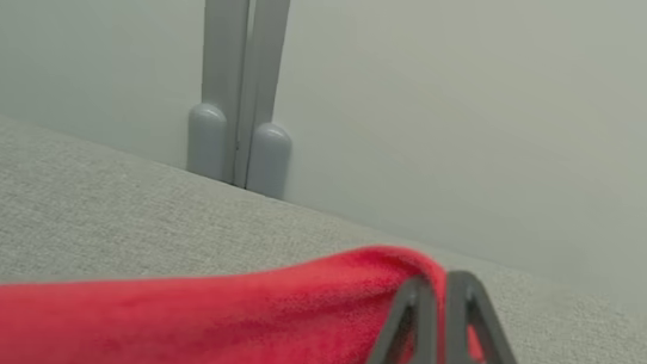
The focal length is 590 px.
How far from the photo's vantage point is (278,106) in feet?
2.05

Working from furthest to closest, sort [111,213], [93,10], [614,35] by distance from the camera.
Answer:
[93,10], [614,35], [111,213]

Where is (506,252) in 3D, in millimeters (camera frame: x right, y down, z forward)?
(207, 79, 642)

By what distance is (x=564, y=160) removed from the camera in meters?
0.56

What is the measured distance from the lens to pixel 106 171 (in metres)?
0.35

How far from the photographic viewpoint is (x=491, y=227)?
0.63 metres

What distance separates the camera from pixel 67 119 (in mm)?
696

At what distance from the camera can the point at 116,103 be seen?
668mm

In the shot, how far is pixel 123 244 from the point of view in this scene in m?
0.30

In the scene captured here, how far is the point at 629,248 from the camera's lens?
0.60 m

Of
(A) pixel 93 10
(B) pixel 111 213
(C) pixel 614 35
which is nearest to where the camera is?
(B) pixel 111 213

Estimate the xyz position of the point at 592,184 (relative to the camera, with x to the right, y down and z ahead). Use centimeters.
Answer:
(27.3, 0.1, 57.0)

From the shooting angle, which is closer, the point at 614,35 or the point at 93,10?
the point at 614,35

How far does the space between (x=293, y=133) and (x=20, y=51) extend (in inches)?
11.28

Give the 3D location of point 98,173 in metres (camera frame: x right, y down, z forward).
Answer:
(-0.121, -0.003, 0.345)

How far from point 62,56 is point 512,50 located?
448 mm

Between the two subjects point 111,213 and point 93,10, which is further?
point 93,10

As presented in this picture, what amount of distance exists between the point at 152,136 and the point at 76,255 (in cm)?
41.5

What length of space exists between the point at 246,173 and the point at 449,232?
237 millimetres

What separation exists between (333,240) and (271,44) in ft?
0.99

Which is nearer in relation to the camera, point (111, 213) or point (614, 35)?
point (111, 213)

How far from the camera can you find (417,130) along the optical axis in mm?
593

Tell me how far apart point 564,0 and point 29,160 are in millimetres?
410
